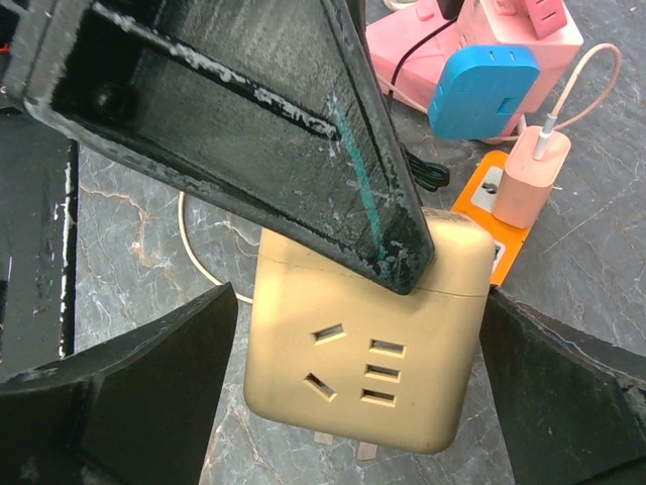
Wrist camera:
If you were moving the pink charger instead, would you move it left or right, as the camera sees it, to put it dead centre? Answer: left
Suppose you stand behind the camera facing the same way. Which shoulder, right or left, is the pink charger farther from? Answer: left
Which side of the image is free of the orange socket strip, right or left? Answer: left
